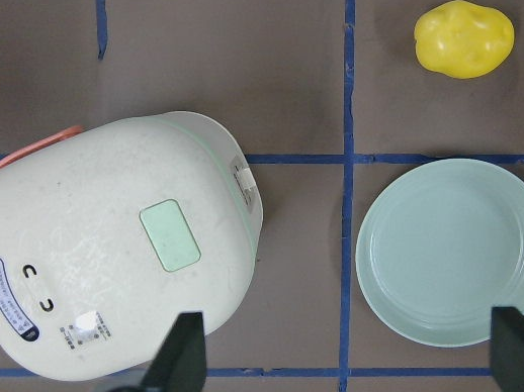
Guess the length of the green button.
Approx. 4.4 centimeters
Determine the physical width of the green button.
Approx. 2.6 centimeters
